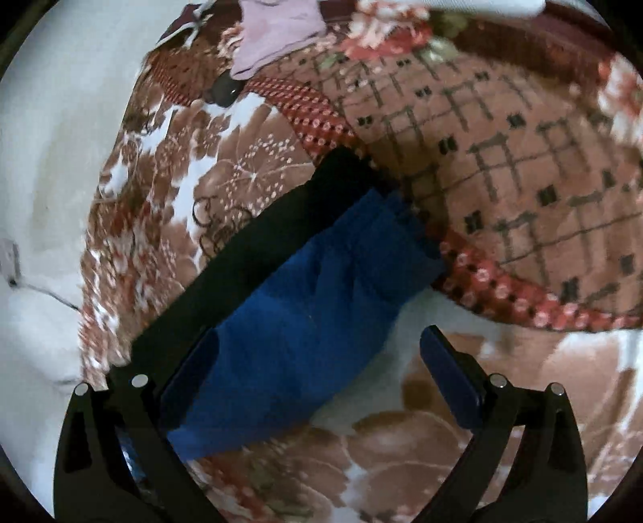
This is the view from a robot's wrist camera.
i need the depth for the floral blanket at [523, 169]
~0.108 m
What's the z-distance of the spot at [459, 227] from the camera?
~0.133 m
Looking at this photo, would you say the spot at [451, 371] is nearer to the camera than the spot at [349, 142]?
yes
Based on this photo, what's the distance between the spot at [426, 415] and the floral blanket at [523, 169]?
~0.166 m
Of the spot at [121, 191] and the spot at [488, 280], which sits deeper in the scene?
the spot at [121, 191]
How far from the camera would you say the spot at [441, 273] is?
~0.129 m
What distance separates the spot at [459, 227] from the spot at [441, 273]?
~0.032 m
